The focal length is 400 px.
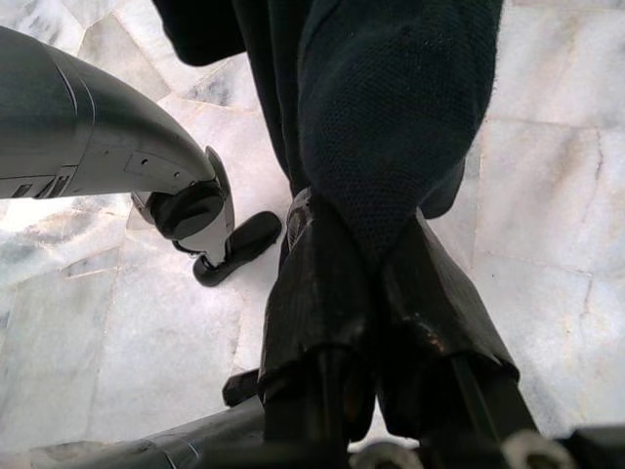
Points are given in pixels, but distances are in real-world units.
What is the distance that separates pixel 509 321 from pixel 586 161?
1.068ft

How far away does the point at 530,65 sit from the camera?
2.530 ft

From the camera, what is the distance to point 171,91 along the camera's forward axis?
885 millimetres

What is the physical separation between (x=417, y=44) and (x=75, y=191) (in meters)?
0.281

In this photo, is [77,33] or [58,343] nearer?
[58,343]

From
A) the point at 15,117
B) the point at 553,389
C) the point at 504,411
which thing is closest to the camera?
the point at 504,411

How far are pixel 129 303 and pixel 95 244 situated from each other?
0.157 metres

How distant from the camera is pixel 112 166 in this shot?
0.285m

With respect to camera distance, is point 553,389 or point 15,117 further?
point 553,389

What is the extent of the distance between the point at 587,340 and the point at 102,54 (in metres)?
1.182

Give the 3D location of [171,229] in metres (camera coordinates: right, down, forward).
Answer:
(-0.148, 0.001, 0.404)

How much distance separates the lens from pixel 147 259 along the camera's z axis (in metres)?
0.779

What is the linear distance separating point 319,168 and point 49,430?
3.002ft

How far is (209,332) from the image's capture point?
71.5 cm

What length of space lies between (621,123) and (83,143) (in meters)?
0.853

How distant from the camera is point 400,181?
6.5 centimetres

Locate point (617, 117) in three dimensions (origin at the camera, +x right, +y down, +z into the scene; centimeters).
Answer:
(55.6, -20.2, 71.1)

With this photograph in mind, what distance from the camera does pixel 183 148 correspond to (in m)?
0.347

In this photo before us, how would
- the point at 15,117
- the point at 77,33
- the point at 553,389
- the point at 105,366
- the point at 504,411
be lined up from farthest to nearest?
the point at 77,33 → the point at 105,366 → the point at 553,389 → the point at 15,117 → the point at 504,411

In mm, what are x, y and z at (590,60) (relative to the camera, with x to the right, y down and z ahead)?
(536, -326, 754)

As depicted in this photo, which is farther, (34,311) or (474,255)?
(34,311)

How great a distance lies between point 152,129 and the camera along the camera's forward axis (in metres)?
0.302

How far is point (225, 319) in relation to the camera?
0.717 meters
